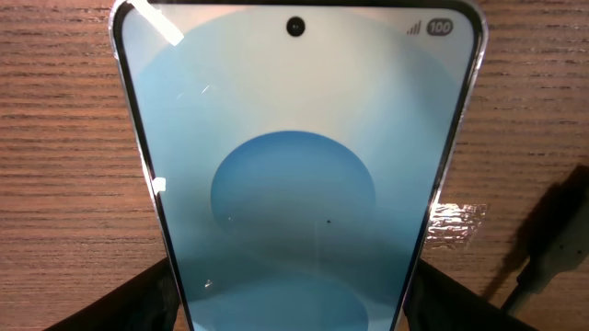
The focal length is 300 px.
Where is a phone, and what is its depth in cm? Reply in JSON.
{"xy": [297, 97], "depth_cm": 6.2}
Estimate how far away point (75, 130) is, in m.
0.075
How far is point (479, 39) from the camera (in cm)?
5.7
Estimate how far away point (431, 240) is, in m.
0.092
